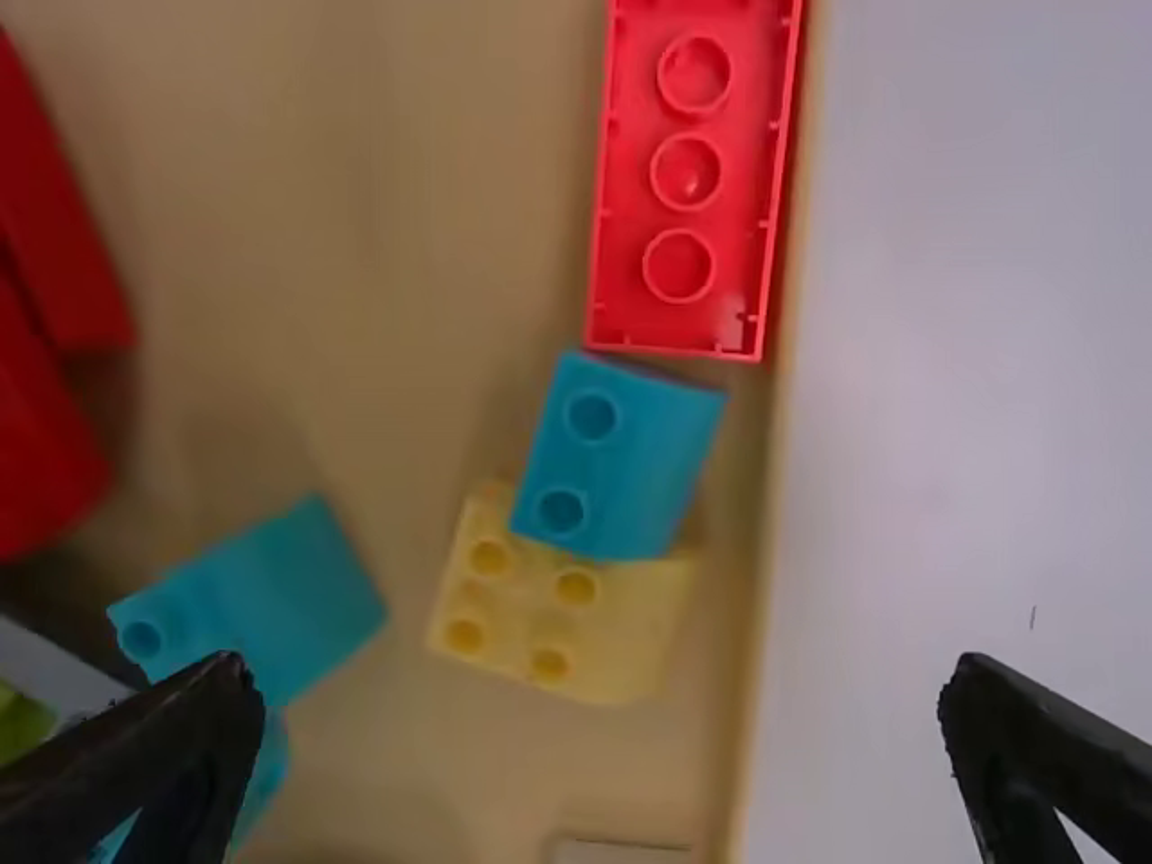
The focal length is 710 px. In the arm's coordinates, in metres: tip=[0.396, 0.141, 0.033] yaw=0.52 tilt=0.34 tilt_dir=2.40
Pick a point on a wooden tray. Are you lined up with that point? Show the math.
Wooden tray: at (746, 738)
Where the gripper would land: (615, 598)
Error right in the image ≈ 0.027 m
Error up in the image ≈ -0.041 m
Image right, in the arm's axes = (cos(yaw), sin(yaw)) = (cos(0.52), sin(0.52)) = (0.868, 0.497)
Image up, in the arm's axes = (-sin(yaw), cos(yaw)) = (-0.497, 0.868)
Move = error right × image right + error up × image up = 0.027 × (0.868, 0.497) + (-0.041) × (-0.497, 0.868) = (0.044, -0.022) m
Goal = tip + move = (0.396, 0.141) + (0.044, -0.022) = (0.440, 0.119) m
Distance to move = √(0.044² + (-0.022)²) = 0.049 m
Lined up (within 0.02 m)? 0.049 ≥ 0.02, so no
